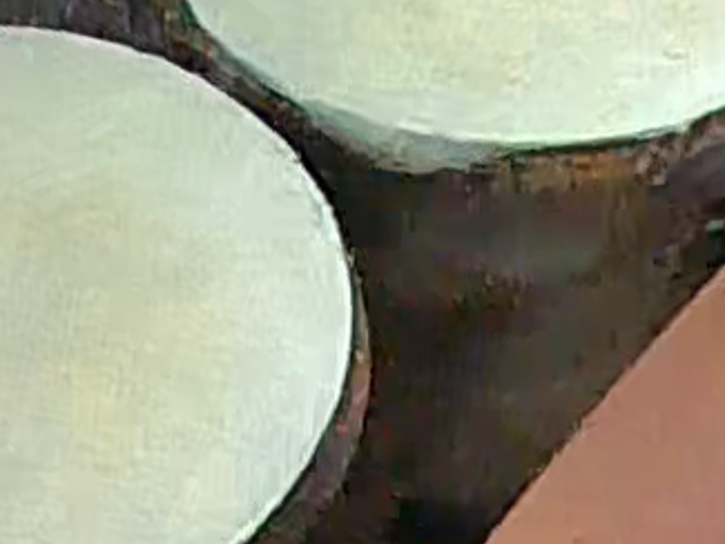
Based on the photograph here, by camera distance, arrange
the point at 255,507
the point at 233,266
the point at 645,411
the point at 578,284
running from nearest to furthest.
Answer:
1. the point at 645,411
2. the point at 255,507
3. the point at 233,266
4. the point at 578,284

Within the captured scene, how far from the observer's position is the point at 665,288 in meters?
0.837

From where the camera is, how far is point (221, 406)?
0.617 meters

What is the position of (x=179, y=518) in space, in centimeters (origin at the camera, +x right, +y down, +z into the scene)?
(-7.6, 10.3, 57.2)

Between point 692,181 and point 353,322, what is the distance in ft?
0.747

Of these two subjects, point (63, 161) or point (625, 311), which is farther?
point (625, 311)

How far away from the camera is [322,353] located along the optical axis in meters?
0.645

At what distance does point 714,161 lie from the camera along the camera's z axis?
2.552ft

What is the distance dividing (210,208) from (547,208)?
204 mm

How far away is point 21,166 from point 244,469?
20.8 cm

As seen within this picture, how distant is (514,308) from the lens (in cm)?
84.6

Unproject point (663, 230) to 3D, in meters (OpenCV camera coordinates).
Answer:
(0.166, -0.022, 0.802)

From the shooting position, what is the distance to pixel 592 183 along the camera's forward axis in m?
0.773

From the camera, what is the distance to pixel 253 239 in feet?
2.219

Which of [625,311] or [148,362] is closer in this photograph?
[148,362]

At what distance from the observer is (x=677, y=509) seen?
1.436 ft

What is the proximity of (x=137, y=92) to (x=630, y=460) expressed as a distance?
1.278ft

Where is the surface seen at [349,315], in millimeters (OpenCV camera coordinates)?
(-7, 21, 663)

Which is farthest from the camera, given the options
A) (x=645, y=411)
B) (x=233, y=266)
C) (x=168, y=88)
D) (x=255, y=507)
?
(x=168, y=88)

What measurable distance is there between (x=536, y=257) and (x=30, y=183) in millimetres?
298

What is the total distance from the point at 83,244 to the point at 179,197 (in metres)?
0.054

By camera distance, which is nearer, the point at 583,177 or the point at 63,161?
the point at 63,161

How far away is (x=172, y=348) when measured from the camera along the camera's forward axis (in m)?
0.628
